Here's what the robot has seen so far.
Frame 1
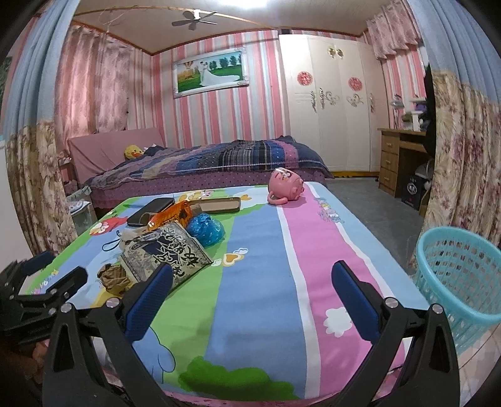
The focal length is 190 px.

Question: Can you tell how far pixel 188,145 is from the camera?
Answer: Somewhere near 3.18 metres.

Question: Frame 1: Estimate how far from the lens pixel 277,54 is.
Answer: Roughly 2.50 metres from the viewpoint.

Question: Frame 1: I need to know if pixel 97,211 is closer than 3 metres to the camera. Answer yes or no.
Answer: Yes

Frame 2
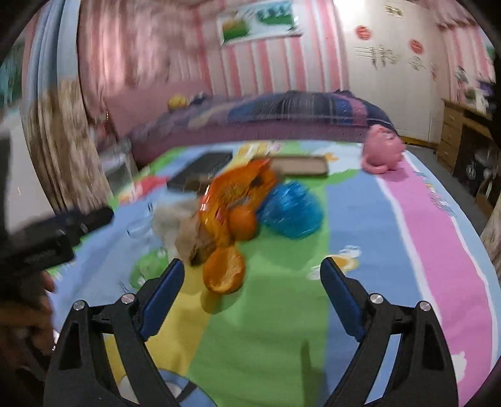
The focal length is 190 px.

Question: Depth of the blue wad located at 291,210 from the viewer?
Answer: That's 0.18 metres.

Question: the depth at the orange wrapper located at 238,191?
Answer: I'd estimate 0.21 metres.

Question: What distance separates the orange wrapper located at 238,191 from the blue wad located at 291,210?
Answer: About 0.06 metres, straight-line.

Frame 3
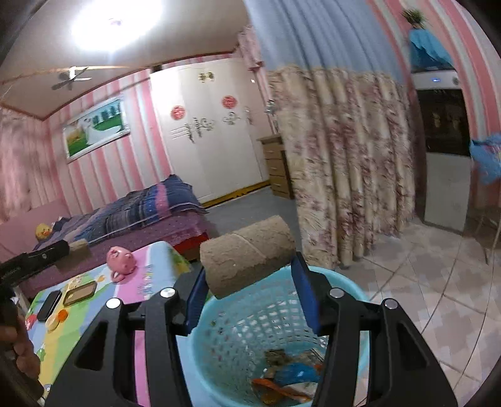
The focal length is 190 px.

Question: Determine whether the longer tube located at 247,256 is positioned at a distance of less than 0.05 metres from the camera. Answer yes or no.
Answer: No

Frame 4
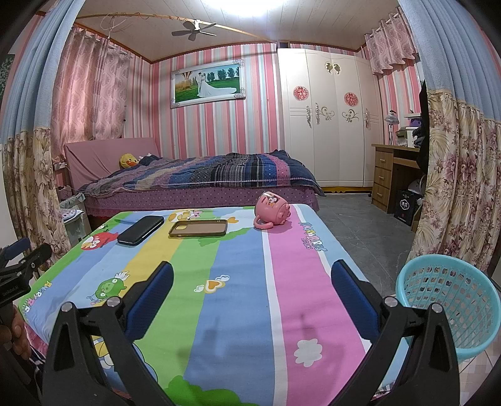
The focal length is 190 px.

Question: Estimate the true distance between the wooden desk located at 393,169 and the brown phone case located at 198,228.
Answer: Around 2.02 metres.

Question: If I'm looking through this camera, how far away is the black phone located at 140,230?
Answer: Approximately 0.46 metres.

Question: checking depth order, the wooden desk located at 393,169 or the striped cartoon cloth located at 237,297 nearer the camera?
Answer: The striped cartoon cloth is closer to the camera.

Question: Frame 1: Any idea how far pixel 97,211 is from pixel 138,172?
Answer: ~0.67 metres

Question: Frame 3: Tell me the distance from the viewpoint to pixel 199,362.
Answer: It's roughly 0.18 metres from the lens.

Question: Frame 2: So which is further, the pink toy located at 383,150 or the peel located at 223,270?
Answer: The pink toy, I'd say.

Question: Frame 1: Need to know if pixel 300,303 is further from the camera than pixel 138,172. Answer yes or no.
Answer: No

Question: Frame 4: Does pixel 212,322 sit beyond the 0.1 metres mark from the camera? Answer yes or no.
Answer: Yes

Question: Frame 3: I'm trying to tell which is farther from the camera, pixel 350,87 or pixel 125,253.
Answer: Pixel 350,87 is further away.

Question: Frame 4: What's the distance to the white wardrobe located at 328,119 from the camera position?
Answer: Estimated at 2.34 metres.

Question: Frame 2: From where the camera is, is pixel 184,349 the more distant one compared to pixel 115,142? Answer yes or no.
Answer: No

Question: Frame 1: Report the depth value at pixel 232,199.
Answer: The depth is 0.52 metres.

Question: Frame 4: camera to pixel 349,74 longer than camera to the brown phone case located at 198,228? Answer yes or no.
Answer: Yes

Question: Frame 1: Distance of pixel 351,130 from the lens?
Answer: Its depth is about 2.31 metres.

